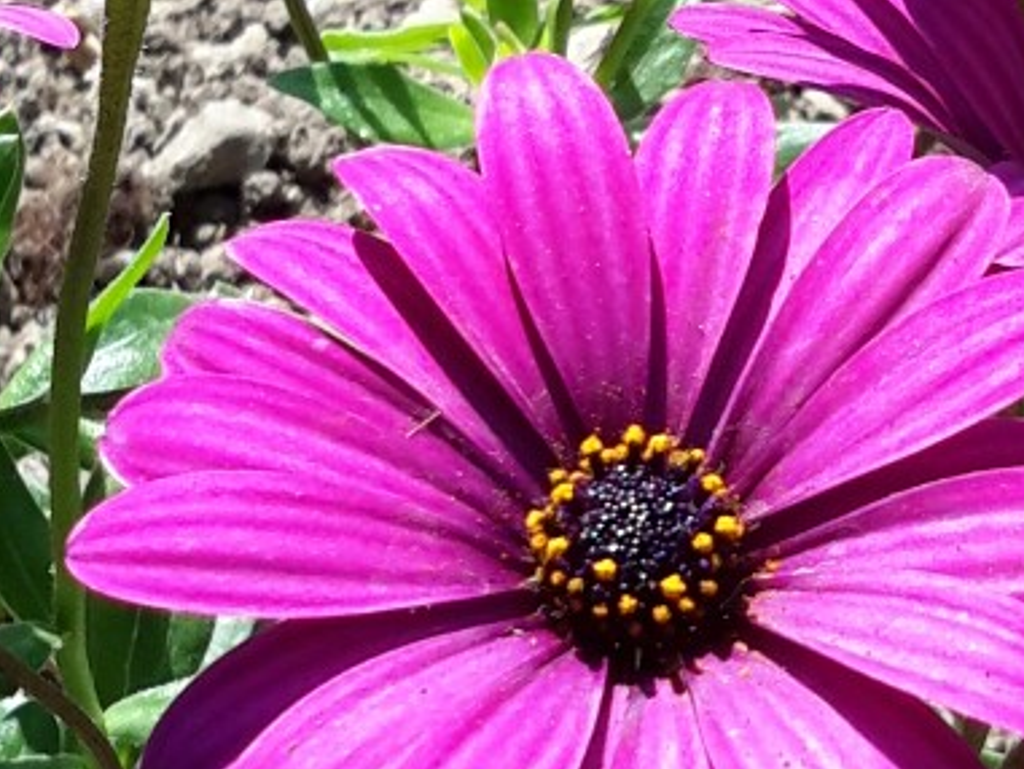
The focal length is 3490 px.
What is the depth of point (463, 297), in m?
0.210
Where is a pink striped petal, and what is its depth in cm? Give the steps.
Position in the image: (288, 549)
Opposite edges: (73, 544), (520, 555)
Span in pixels = sqrt((520 - 73)^2 + (555 - 544)^2) = 447 px
Actual span ≈ 2.5 cm
Distance = focal length * actual span / span in pixels = 3490 * 2.5 / 447 = 19.5 cm
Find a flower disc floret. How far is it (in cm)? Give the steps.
Position in the image: (641, 552)
Opposite edges: (595, 434), (673, 670)
Span in pixels = sqrt((673 - 595)^2 + (670 - 434)^2) = 249 px
Actual span ≈ 1.6 cm
Distance = focal length * actual span / span in pixels = 3490 * 1.6 / 249 = 22.4 cm
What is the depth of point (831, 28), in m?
0.238
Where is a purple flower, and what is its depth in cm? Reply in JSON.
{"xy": [627, 555], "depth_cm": 21.9}
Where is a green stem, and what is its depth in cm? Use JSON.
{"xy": [81, 289], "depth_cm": 21.9}
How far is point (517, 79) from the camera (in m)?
0.214
